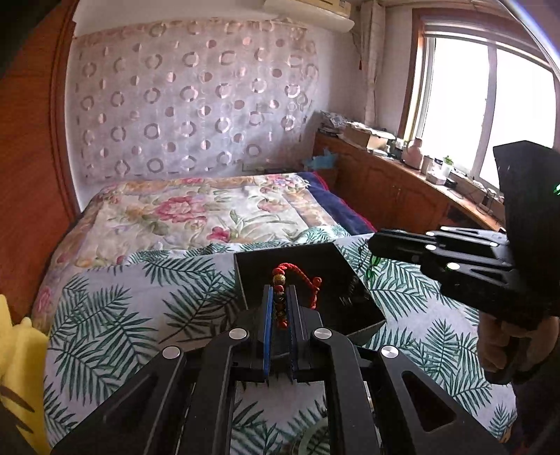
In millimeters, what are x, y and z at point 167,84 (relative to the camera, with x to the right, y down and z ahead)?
(-920, -1263, 1250)

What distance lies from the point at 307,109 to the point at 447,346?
7.076ft

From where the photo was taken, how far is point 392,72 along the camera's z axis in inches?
53.77

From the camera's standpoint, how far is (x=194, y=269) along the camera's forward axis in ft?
0.923

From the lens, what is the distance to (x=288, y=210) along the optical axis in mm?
1042

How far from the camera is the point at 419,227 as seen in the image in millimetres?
1198

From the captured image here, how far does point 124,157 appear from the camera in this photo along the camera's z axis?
1439 mm

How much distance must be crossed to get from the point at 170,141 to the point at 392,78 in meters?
2.114

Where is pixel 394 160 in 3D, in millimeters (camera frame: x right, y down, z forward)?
(903, -613, 1452)

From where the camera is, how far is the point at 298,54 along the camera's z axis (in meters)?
1.449

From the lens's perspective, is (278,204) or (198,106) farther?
(198,106)

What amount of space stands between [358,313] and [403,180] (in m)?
1.355

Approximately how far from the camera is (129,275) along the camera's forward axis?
0.816ft

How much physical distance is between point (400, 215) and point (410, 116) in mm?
985

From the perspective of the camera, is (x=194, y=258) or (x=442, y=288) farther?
(x=194, y=258)

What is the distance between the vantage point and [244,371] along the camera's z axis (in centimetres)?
6.5

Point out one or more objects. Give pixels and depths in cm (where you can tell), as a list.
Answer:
- palm-leaf bedspread [140, 301]: 22.2 cm
- red cord bracelet [280, 298]
- black jewelry box [326, 259]: 27.1 cm

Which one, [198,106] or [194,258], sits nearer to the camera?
[194,258]
